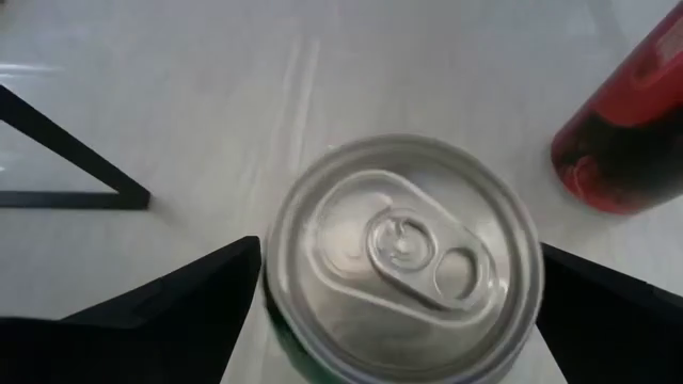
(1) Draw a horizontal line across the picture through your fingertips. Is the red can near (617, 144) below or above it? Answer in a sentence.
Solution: The red can near (617, 144) appears above the fingertips in the picture.
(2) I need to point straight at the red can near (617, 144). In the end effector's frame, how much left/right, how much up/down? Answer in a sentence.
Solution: Move 117 mm to the right and 23 mm up.
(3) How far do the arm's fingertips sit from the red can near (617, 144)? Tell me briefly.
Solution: My estimate: 134 mm.
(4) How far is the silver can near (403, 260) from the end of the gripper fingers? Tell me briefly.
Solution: 26 mm in a straight line.
